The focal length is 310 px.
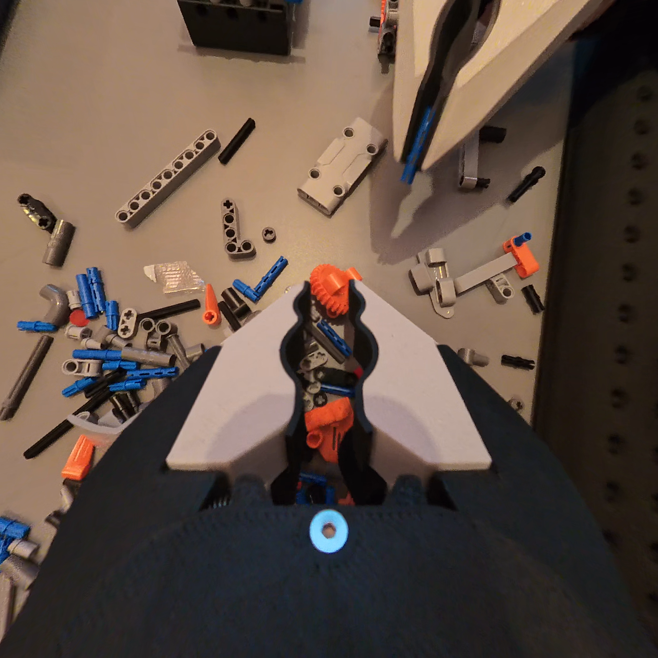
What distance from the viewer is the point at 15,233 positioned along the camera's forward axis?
16.5 cm

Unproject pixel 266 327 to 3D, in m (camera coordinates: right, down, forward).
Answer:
(-0.020, -0.001, 0.102)

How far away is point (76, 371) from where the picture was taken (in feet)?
0.502

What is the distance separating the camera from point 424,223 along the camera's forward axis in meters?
0.176

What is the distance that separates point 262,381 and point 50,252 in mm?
155

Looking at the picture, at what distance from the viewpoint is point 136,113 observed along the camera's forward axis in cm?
17.5

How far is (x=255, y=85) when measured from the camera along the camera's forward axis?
0.180 metres

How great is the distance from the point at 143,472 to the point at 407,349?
0.071 meters

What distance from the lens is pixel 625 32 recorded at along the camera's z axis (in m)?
0.172

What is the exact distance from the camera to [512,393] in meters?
0.169

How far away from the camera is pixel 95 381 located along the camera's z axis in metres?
0.157

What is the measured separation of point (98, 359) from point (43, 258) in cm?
6.0

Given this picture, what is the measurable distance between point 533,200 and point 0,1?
0.327 m

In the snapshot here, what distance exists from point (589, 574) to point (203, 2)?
0.258m

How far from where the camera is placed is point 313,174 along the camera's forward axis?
0.565 ft

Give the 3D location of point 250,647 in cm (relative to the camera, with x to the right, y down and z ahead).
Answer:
(-1.0, 3.9, 4.0)

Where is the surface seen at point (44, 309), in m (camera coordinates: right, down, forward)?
(-0.147, -0.011, 0.162)

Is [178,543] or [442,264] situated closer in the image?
[178,543]

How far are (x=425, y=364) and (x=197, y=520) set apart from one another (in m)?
0.064

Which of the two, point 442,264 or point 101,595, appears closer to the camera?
point 101,595
